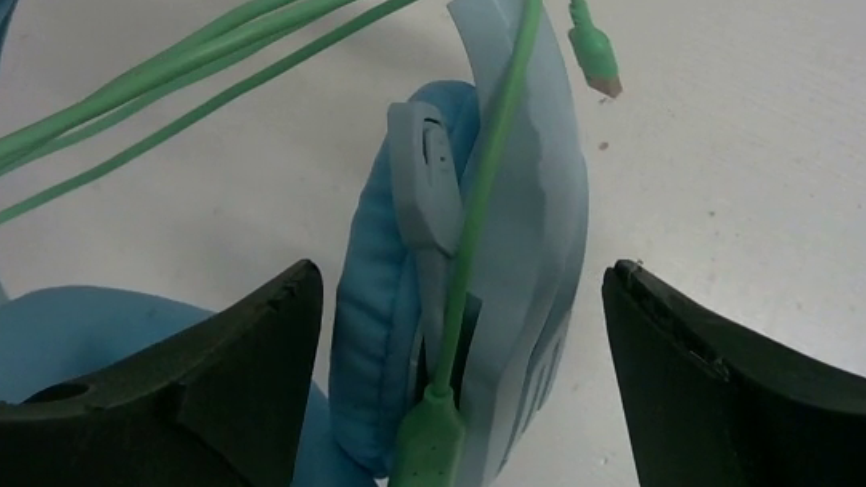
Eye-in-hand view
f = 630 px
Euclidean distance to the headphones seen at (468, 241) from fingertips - 20mm
